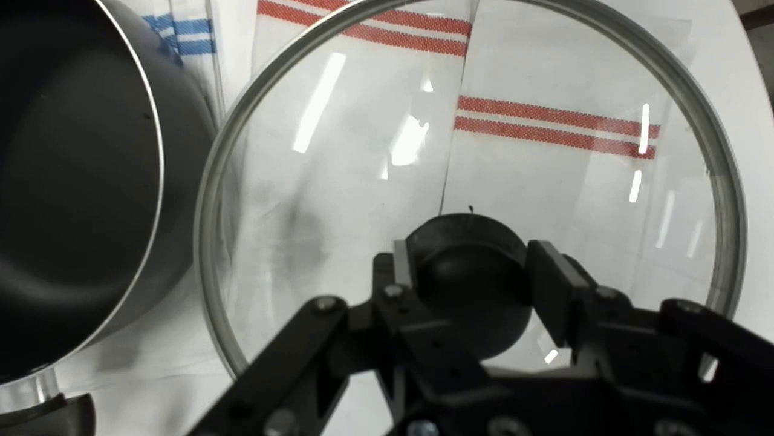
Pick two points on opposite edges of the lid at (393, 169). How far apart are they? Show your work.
True span: about 23.3 cm
Edge pixels: (199, 193), (722, 129)
Span in pixels = sqrt((722 - 199)^2 + (193 - 129)^2) = 527 px
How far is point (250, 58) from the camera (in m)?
0.318
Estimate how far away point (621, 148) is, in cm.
31.4
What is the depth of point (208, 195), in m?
0.209
